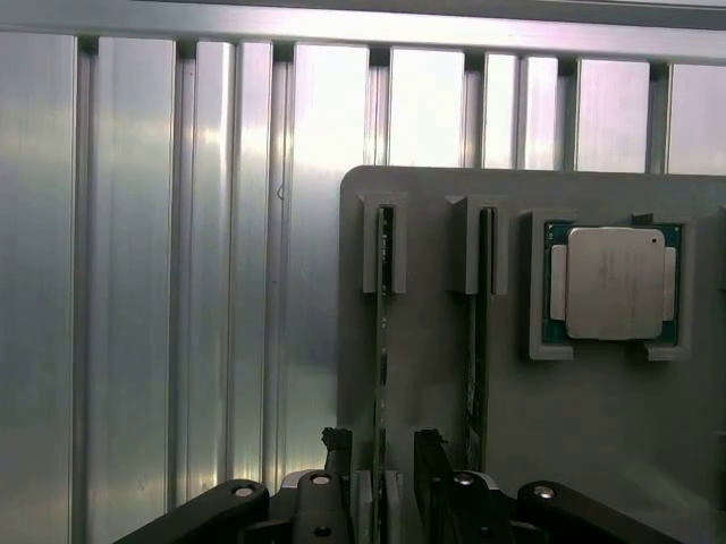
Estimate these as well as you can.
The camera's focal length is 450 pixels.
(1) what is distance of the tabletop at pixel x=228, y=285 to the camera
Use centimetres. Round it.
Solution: 19
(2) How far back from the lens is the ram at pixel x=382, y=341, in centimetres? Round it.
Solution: 17
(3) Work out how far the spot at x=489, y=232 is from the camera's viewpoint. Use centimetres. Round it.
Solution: 15
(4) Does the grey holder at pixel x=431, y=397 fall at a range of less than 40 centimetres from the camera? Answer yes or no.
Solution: yes
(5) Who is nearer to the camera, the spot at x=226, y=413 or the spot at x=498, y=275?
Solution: spot at x=498, y=275
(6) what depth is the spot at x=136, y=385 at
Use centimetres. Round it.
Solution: 18
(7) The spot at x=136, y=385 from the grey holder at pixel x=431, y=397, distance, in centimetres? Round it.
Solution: 12
